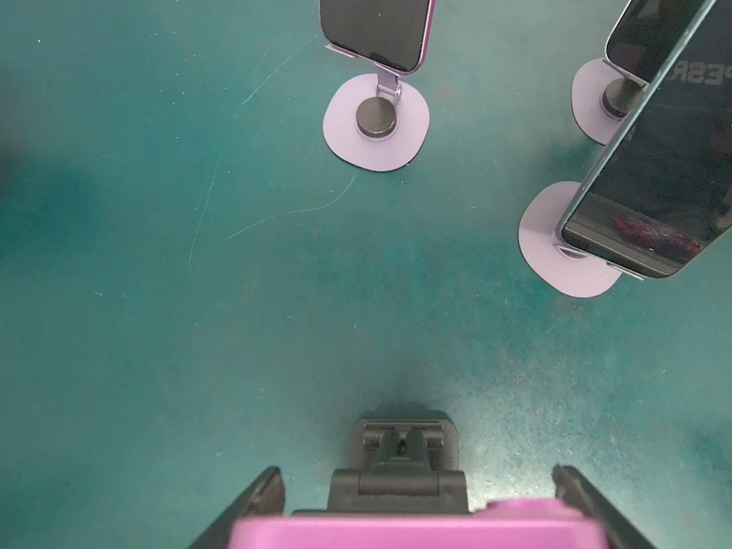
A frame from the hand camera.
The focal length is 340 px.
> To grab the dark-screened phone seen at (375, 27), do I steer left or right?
Left
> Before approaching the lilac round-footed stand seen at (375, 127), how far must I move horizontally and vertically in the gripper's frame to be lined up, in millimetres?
33 millimetres left / 76 millimetres up
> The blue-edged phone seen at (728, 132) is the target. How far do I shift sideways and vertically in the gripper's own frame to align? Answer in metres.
0.13 metres right / 0.08 metres up
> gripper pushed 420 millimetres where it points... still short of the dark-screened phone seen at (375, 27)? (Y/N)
N
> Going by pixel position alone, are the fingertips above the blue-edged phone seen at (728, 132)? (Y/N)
N
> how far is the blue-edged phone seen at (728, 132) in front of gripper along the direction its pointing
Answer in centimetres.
9 centimetres
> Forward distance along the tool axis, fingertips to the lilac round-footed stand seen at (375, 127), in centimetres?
23 centimetres
